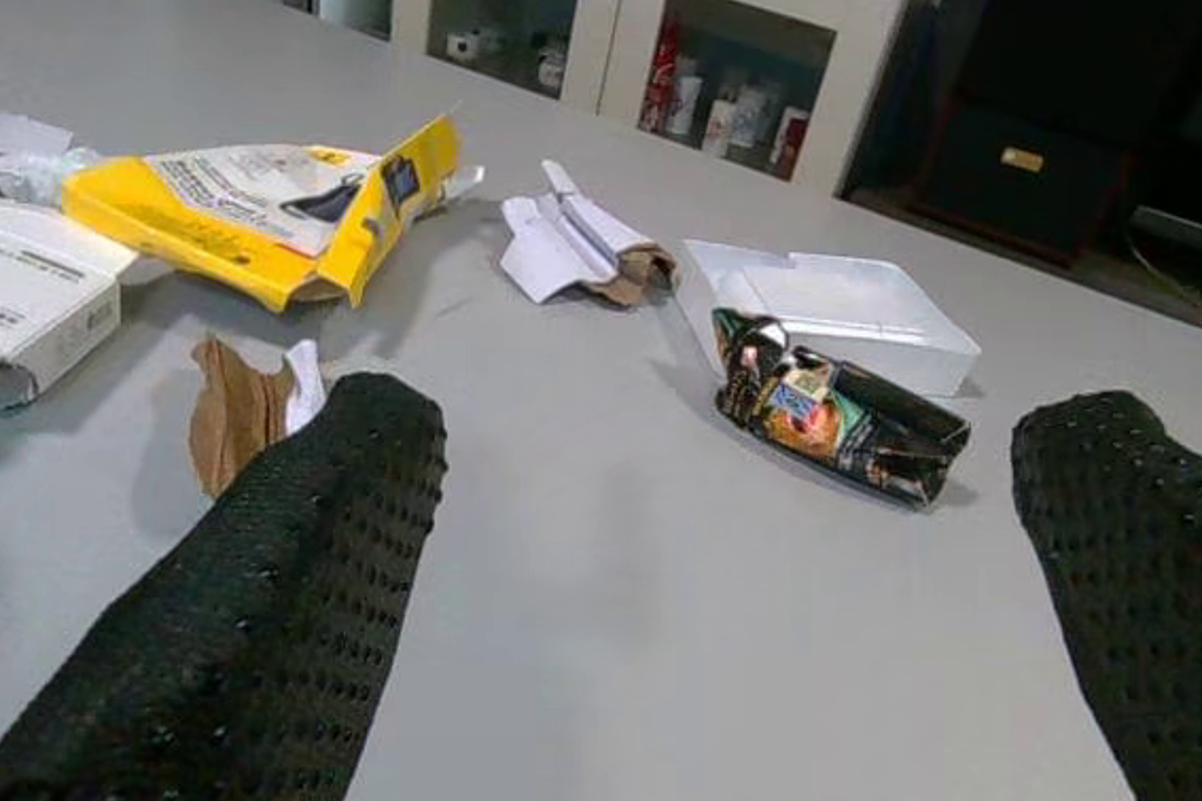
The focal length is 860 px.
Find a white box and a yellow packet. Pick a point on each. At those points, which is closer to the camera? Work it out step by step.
White box: pixel (853, 308), depth ≈ 45.7 cm
Yellow packet: pixel (287, 223), depth ≈ 38.5 cm
Depths: 38.5 < 45.7
Closer: yellow packet
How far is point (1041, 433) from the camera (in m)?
0.093
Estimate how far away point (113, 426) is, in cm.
28.6
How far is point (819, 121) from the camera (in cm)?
110.5
